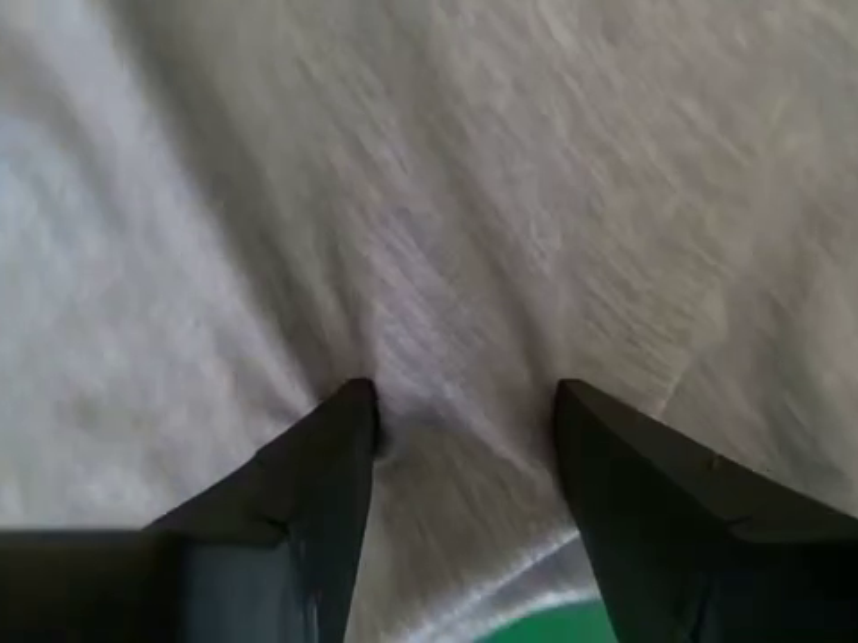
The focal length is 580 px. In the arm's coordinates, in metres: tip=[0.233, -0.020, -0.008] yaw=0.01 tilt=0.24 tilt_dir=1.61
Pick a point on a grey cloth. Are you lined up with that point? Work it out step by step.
Grey cloth: at (456, 306)
Spot straight below the gripper: (461, 420)
Gap right in the picture ≈ -0.002 m
Gap up in the picture ≈ 0.022 m
Picture right, in the arm's axes = (cos(yaw), sin(yaw)) = (cos(0.01), sin(0.01)) = (1.000, 0.010)
Picture up, in the arm's axes = (-sin(yaw), cos(yaw)) = (-0.010, 1.000)
Move = gap right · picture right + gap up · picture up = -0.002 · (1.000, 0.010) + 0.022 · (-0.010, 1.000) = (-0.002, 0.022) m
Target = tip + move = (0.233, -0.020) + (-0.002, 0.022) = (0.231, 0.002) m
Distance to move = √((-0.002)² + 0.022²) = 0.022 m
Lined up (within 0.02 m)? 0.022 ≥ 0.02, so no
